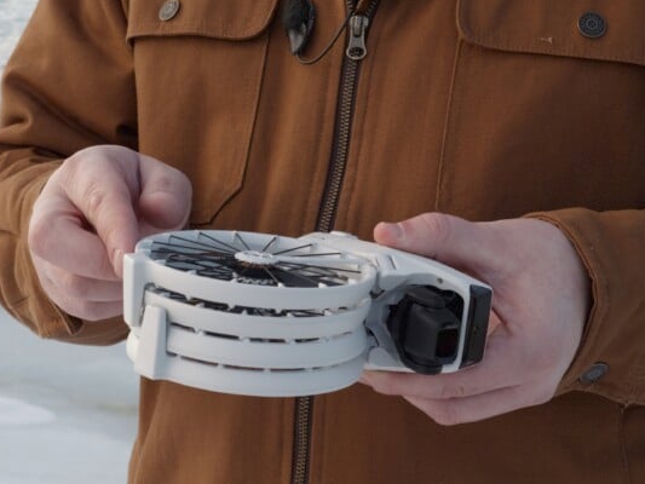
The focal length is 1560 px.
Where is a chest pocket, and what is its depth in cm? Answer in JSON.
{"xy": [564, 85], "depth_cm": 88.7}
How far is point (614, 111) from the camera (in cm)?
89.0
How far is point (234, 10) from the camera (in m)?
0.957
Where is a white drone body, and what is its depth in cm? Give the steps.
Location: (294, 310)
Opposite edges: (124, 306), (487, 317)
Apparent size = √((487 − 124)² + (317 − 306)²) = 363 px
Real size ≈ 17.4 cm
Depth = focal length × real size ÷ apparent size = 1560 × 17.4 ÷ 363 = 74.8 cm
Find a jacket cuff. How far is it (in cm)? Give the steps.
Location: (620, 298)
Opposite edges: (620, 211), (622, 402)
Apparent size = √((622 − 620)² + (402 − 211)²) = 191 px
Real size ≈ 10.0 cm
Depth = focal length × real size ÷ apparent size = 1560 × 10.0 ÷ 191 = 81.7 cm
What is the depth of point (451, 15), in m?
0.903
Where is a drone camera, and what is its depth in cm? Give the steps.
Location: (426, 328)
Opposite edges: (424, 373), (430, 286)
Apparent size = √((430 − 424)² + (373 − 286)²) = 87 px
Real size ≈ 4.2 cm
Depth = focal length × real size ÷ apparent size = 1560 × 4.2 ÷ 87 = 75.3 cm
